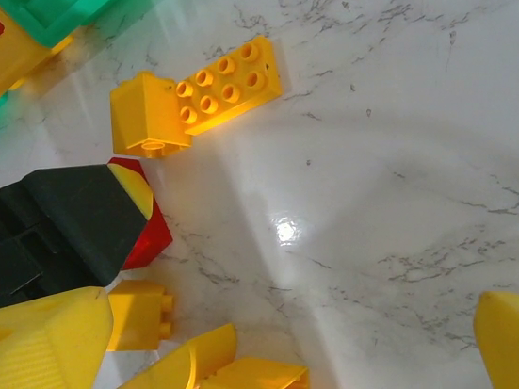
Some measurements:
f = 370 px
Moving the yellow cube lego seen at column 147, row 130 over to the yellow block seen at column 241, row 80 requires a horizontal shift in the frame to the right.
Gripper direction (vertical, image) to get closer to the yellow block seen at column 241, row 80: up.
